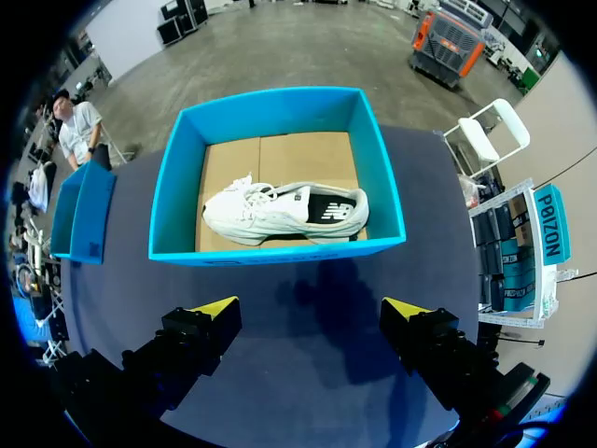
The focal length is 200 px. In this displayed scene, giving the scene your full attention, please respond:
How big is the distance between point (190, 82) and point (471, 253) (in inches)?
115.18

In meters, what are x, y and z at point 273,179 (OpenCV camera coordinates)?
(-0.079, -0.105, 0.399)

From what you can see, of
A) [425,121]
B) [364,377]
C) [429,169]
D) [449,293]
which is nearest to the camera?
[364,377]

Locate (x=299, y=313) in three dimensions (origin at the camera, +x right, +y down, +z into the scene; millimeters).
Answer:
(-22, 156, 344)

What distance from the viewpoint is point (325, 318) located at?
34.3 cm

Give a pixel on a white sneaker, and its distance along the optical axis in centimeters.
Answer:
(281, 213), 26.9 centimeters

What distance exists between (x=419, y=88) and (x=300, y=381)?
2.73 meters

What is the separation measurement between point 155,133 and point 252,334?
7.134 ft

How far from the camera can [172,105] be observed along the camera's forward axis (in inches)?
57.64

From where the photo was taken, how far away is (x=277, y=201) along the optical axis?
283 mm

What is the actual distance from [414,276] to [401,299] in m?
0.06

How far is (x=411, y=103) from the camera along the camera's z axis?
1537mm

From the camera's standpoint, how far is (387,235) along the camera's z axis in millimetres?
285

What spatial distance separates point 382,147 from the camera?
0.27 m

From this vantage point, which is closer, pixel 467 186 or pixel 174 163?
pixel 174 163

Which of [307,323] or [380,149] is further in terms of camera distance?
[307,323]

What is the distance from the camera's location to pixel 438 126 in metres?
1.49

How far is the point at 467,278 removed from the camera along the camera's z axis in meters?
0.37
